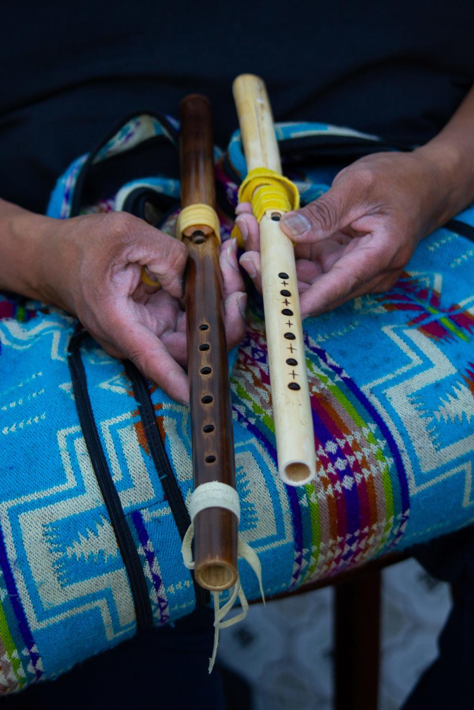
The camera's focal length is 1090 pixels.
Input: Estimate the distance that separates the pale bamboo flute located at (278, 295) and the white cord wrap on flute located at (244, 551).
[A] 88.3 centimetres
[B] 23.8 centimetres
[C] 12.3 centimetres
[D] 45.8 centimetres
Output: B
Input: Find the depth of the pale bamboo flute located at (278, 295).
[A] 69.3 centimetres
[B] 98.0 centimetres
Output: B
Input: Give your best guess for how wide the pale bamboo flute located at (278, 295) is.
[A] 1.4 centimetres
[B] 2.8 centimetres
Output: B
Input: Can you estimate how wide the dark brown wooden flute located at (208, 357) actually is?
[A] 5.2 centimetres
[B] 8.5 centimetres
[C] 3.1 centimetres
Output: C
